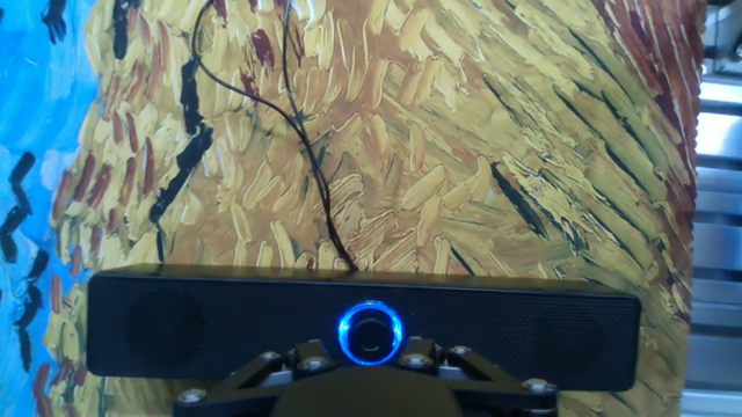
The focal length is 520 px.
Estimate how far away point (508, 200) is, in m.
0.365
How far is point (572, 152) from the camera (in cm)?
36.9
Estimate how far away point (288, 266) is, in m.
0.354
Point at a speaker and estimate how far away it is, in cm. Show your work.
Position in the image: (183, 320)
Endpoints: (88, 319), (638, 335)
Size in pixels = sqrt((638 - 88)^2 + (335 - 319)^2) = 550 px
Physical size ≈ 31.4 cm
Distance from the camera = focal length * physical size / size in pixels = 520 * 31.4 / 550 = 29.7 cm
